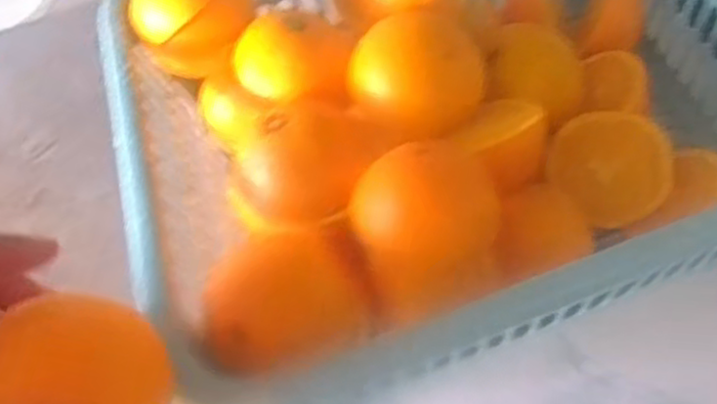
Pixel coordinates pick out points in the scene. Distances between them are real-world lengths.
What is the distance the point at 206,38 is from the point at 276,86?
2.11 inches

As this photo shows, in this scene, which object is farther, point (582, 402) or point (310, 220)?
point (582, 402)

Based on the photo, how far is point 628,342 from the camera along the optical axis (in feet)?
1.360

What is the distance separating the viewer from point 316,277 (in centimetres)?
35.6

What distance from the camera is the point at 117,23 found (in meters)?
0.448

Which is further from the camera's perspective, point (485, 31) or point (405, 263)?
point (485, 31)

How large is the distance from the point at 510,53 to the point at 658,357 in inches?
7.90

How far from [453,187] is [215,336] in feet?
0.410

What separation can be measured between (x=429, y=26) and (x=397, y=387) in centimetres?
19.9

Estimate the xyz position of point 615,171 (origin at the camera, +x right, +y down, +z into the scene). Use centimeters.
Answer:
(15.3, -1.8, 41.9)

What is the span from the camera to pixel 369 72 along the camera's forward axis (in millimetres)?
398

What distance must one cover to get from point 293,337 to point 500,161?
134mm

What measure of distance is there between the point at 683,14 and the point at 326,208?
29.3cm

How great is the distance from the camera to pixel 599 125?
419 millimetres

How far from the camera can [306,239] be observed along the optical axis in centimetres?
36.3

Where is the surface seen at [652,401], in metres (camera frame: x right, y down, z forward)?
(0.165, 0.112, 0.397)

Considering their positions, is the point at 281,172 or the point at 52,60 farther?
the point at 52,60

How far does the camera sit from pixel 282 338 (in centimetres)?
33.7

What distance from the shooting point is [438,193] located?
340 millimetres

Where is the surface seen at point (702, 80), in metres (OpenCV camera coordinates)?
(0.235, -0.083, 0.472)

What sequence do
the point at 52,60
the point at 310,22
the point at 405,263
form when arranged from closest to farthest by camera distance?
1. the point at 405,263
2. the point at 310,22
3. the point at 52,60

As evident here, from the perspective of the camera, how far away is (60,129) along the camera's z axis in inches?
23.21

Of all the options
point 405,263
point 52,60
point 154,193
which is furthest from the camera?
point 52,60
